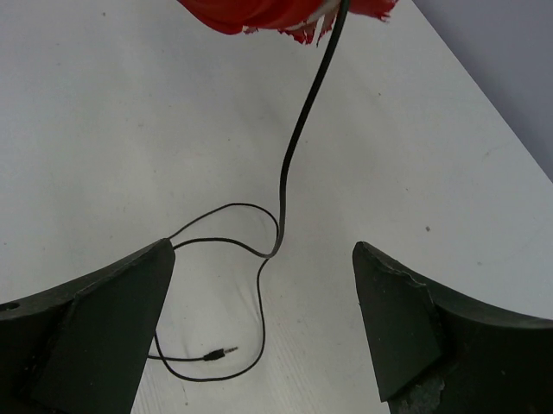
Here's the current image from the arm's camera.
### To center the gripper on the plug at (220,352), go left or right?
[a] left
[b] right
a

### Tell me the along-axis distance from the gripper's tips to the plug at (220,352).
[a] 0.020 m
[b] 0.035 m
a

